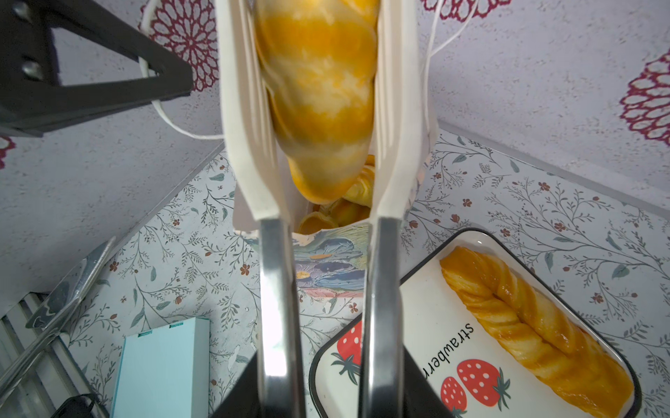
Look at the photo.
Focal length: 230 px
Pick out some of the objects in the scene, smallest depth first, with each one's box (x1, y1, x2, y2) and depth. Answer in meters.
light blue box: [111, 318, 210, 418], 0.309 m
white strawberry tray: [309, 229, 641, 418], 0.315 m

